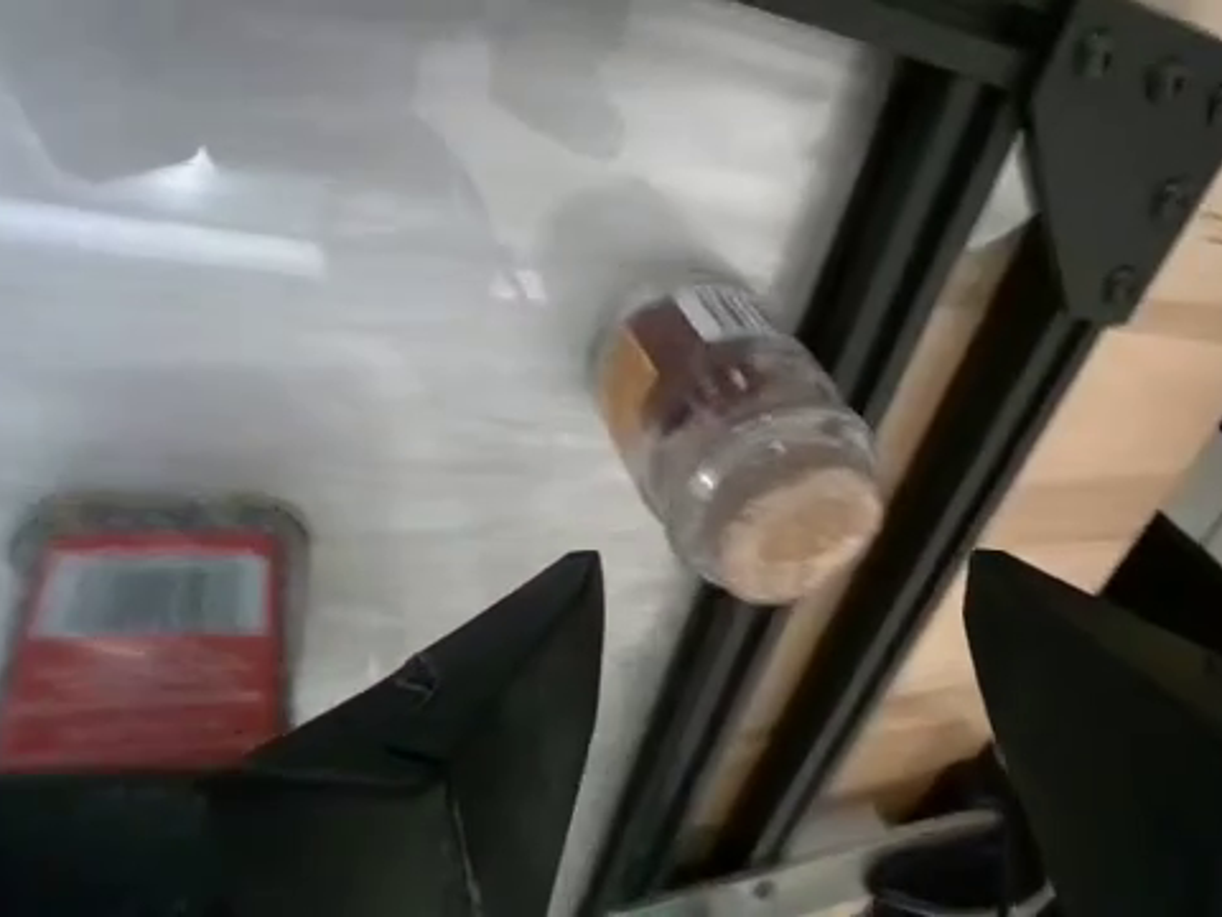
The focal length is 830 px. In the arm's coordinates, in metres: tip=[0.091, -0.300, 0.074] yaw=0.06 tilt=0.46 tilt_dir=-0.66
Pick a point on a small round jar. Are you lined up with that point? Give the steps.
Small round jar: pixel (731, 439)
Spot straight below the gripper: (728, 465)
Gap right in the picture ~ 0.002 m
Gap up in the picture ~ 0.003 m
Picture right, in the arm's axes = (cos(yaw), sin(yaw)) = (cos(0.06), sin(0.06)) = (0.998, 0.060)
Picture up, in the arm's axes = (-sin(yaw), cos(yaw)) = (-0.060, 0.998)
Move = gap right * picture right + gap up * picture up = 0.002 * (0.998, 0.060) + 0.003 * (-0.060, 0.998) = (0.002, 0.003) m
Goal = tip + move = (0.091, -0.300) + (0.002, 0.003) = (0.093, -0.297) m
Length of the move = sqrt(0.002**2 + 0.003**2) = 0.004 m
Lined up (within 0.02 m)? 0.004 < 0.02, so yes
